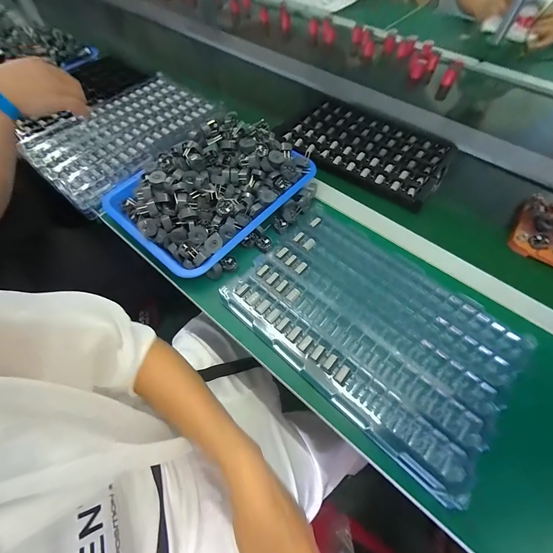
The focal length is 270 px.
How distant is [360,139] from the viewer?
0.58m

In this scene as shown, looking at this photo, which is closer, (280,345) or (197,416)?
(197,416)

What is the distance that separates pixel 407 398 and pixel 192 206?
0.41 meters

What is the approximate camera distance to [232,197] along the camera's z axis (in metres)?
0.49

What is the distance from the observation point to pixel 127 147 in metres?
0.53

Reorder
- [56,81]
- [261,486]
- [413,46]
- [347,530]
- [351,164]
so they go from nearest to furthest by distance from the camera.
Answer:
1. [261,486]
2. [56,81]
3. [351,164]
4. [347,530]
5. [413,46]

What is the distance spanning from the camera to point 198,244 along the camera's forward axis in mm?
426

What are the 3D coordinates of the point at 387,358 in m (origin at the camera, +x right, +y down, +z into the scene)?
(0.145, 0.107, 0.353)

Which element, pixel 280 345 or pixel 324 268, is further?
pixel 324 268

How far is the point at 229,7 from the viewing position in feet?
3.60

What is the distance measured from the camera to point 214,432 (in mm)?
283

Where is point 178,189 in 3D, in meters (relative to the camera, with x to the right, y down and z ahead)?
(-0.154, -0.136, 0.425)

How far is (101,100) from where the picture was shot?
631 millimetres

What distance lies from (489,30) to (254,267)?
104.8 cm

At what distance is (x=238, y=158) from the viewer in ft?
1.63

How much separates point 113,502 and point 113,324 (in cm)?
15.8

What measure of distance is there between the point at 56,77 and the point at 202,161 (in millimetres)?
236

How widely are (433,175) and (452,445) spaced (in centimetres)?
45.4

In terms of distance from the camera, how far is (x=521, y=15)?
0.76 meters

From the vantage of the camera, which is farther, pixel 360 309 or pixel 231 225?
pixel 231 225

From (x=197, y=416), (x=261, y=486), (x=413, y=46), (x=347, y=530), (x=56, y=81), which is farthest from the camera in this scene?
(x=413, y=46)

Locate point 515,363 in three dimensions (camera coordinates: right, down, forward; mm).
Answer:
(308, 113, 349)

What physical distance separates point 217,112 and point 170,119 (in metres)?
0.10
